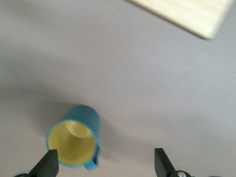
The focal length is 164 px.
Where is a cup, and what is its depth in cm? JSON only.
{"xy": [73, 142], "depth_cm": 32.6}
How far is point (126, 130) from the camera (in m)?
0.359
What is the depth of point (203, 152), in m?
0.374
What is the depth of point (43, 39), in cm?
31.4
